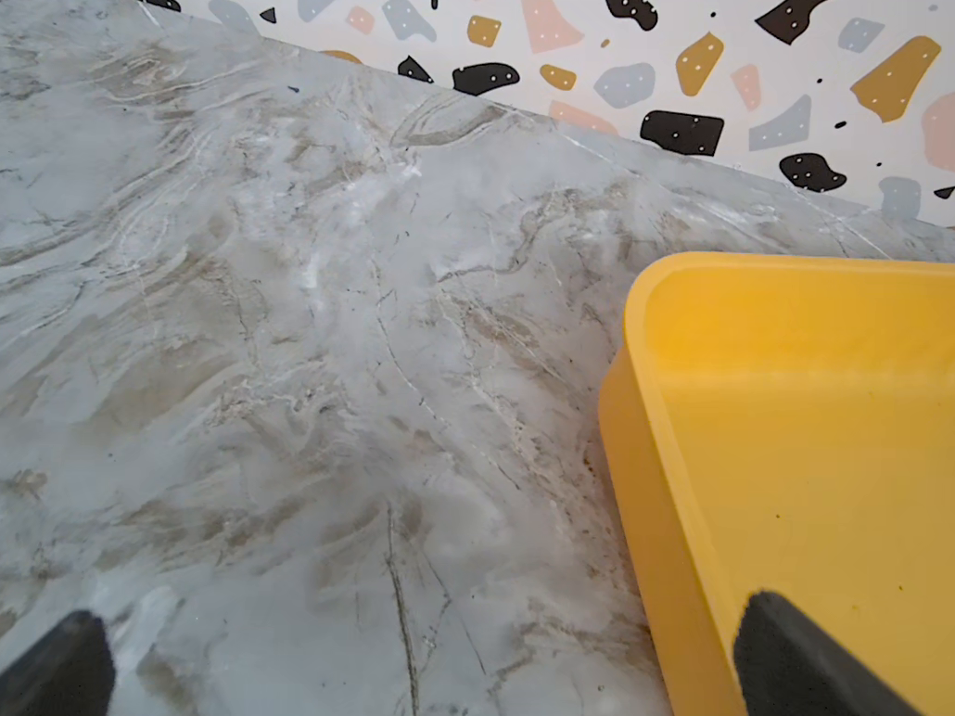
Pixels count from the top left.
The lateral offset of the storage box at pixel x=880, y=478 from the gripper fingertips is 21.6 cm to the right.
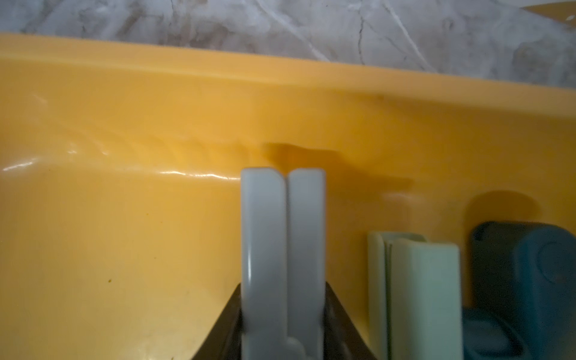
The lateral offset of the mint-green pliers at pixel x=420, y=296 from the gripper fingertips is 5.4 cm to the right.
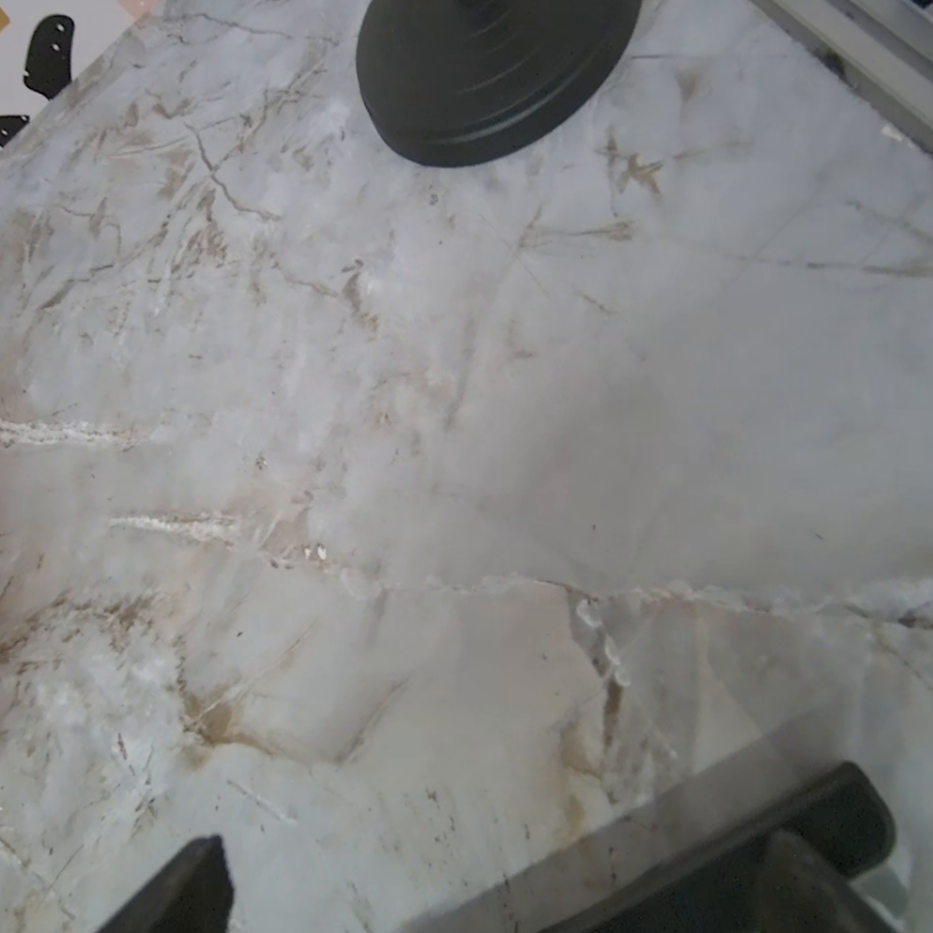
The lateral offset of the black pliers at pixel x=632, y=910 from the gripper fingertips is 2.9 cm to the right.
